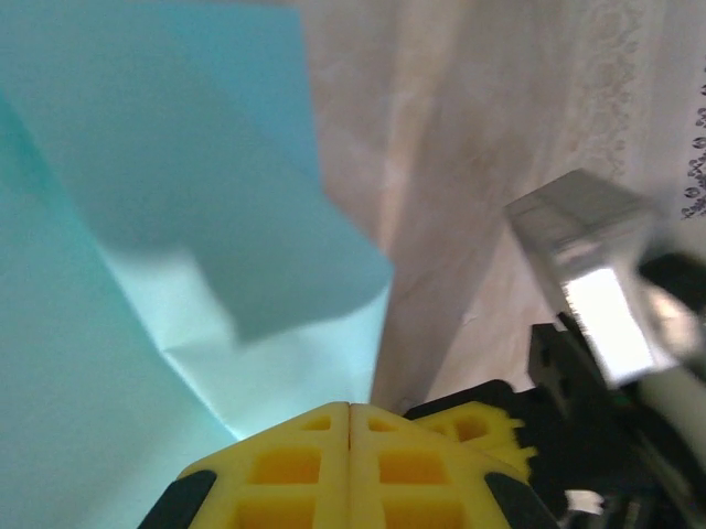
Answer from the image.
Operator: Does the point at (209, 452) lie farther from the camera than the point at (174, 227)?
[A] Yes
[B] No
Robot: A
Operator: How far off is the point at (545, 47) from whoever took this picture?
[A] 10 centimeters
[B] 33 centimeters
[C] 15 centimeters
[D] 22 centimeters
Robot: D
Operator: So how far away from us is the point at (194, 73) in this picture?
[A] 13 centimeters
[B] 9 centimeters
Robot: B
Operator: depth from camera for the point at (470, 256)
[A] 19 centimeters
[B] 35 centimeters
[C] 119 centimeters
[D] 65 centimeters
Robot: A
Operator: Is the point at (318, 82) out past 5 centimeters from the camera?
[A] Yes
[B] No
Robot: A
Operator: What depth would a depth sensor at the camera report for the point at (531, 32)?
[A] 33 centimeters
[B] 54 centimeters
[C] 20 centimeters
[D] 87 centimeters
Robot: C
Operator: Straight-line distance, the point at (194, 73) to the point at (531, 32)?
[A] 35 centimeters
[B] 18 centimeters
[C] 9 centimeters
Robot: B
